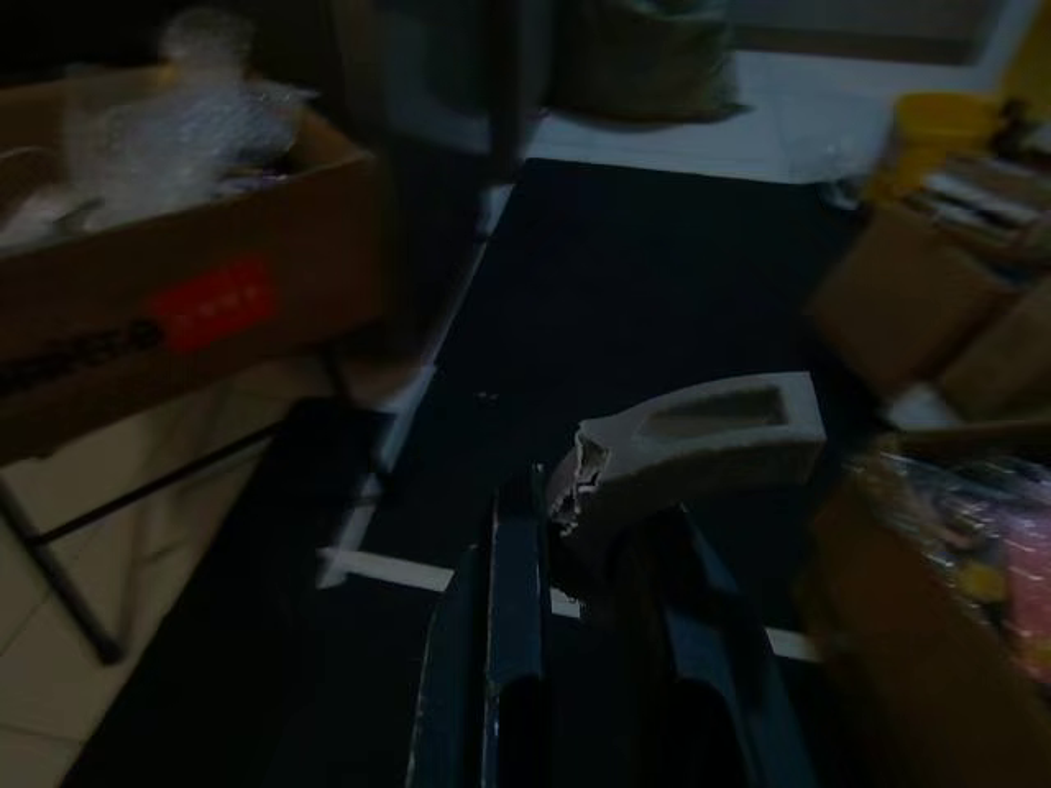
Range to the red label? No need to be exact. Don't use digits.

Five hundred sixty-six millimetres

The red label, length end to end? No need to be exact. Don't use digits.

Ninety-three millimetres

